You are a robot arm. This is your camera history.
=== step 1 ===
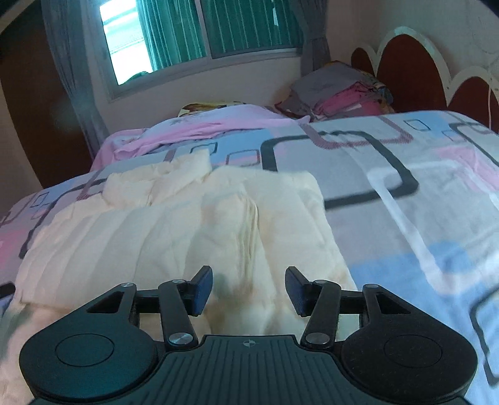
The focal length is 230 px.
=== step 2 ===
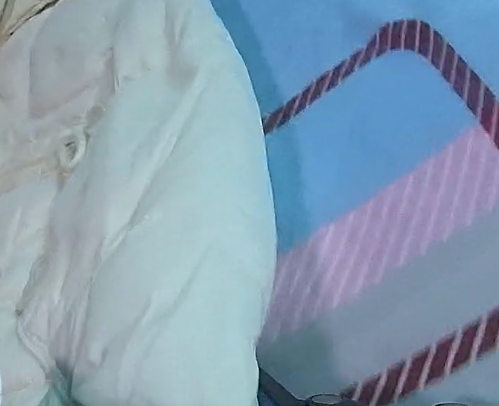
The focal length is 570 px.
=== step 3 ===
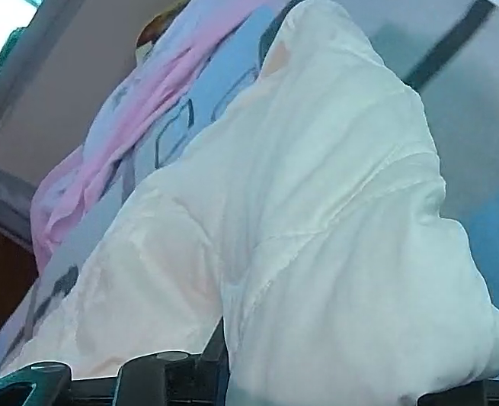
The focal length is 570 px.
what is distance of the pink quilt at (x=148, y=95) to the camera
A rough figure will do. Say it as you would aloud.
Seventy-nine centimetres
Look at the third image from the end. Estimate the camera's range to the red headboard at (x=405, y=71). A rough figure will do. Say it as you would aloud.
Ninety-three centimetres
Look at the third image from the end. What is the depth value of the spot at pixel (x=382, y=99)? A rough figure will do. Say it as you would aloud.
One hundred seven centimetres
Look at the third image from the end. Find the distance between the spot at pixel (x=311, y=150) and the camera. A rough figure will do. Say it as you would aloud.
Forty-one centimetres
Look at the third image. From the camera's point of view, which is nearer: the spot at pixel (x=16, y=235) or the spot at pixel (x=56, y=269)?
The spot at pixel (x=56, y=269)
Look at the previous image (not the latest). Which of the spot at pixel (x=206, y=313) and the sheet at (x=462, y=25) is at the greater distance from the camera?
The sheet at (x=462, y=25)
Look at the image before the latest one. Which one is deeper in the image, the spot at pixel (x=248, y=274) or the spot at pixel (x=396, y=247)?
The spot at pixel (x=396, y=247)
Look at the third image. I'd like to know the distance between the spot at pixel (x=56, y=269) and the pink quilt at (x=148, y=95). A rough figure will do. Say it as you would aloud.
Twenty-seven centimetres
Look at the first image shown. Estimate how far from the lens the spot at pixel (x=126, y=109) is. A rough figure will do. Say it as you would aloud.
One hundred forty-seven centimetres
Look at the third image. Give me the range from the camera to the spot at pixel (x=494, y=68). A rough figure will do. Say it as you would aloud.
Twenty-seven centimetres
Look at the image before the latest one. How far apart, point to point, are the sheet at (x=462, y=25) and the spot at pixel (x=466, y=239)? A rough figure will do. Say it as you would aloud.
Seven centimetres
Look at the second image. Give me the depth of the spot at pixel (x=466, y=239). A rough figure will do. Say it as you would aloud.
Fifteen centimetres
